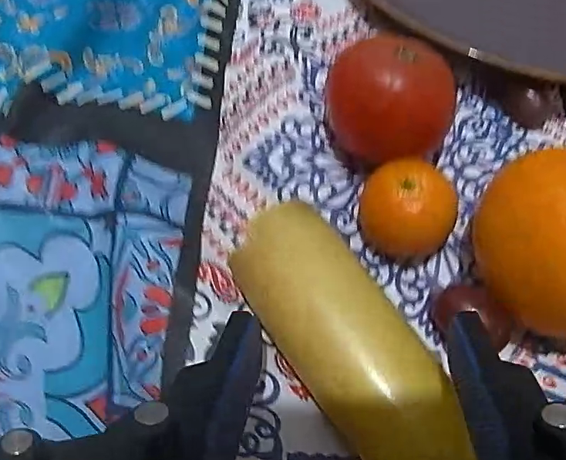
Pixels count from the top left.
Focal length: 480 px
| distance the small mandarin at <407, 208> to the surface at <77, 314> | 0.12 m |
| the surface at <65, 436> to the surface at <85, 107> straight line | 0.13 m |
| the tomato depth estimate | 0.15 m |
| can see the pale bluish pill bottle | N |
